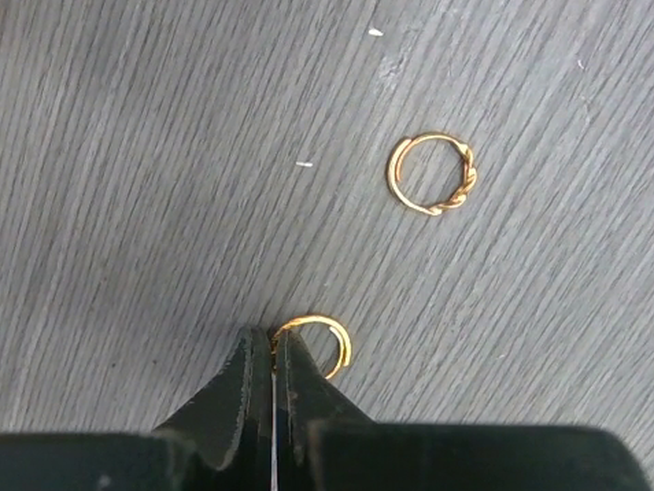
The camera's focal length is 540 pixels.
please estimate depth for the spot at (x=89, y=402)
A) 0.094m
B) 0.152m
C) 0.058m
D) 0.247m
B
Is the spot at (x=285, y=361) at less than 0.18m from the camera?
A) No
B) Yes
B
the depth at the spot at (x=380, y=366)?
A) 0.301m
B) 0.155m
B
